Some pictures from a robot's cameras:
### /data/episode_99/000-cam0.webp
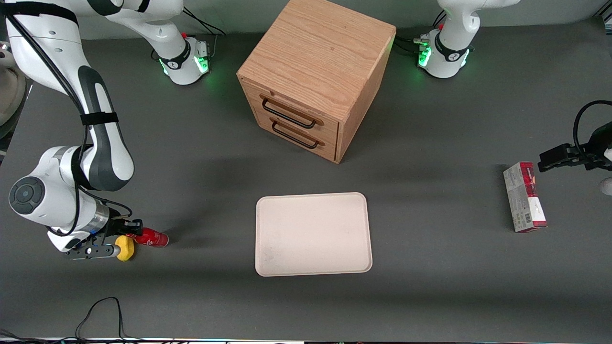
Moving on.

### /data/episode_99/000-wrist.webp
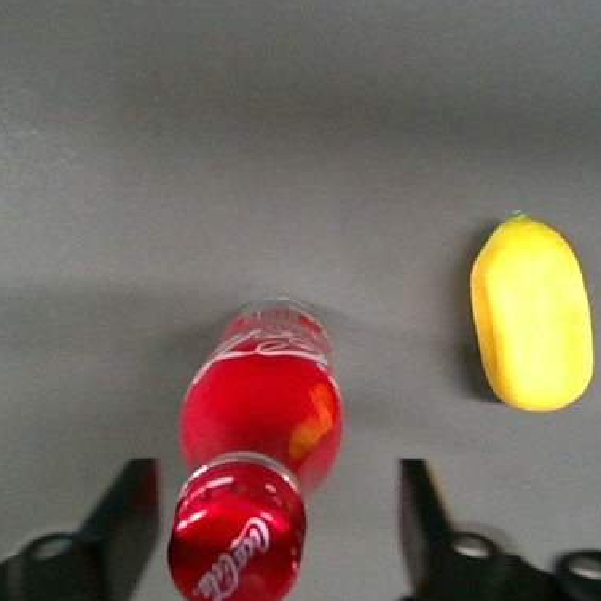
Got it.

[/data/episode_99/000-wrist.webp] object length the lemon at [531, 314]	8.5 cm.
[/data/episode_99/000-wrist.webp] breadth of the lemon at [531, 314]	4.7 cm.
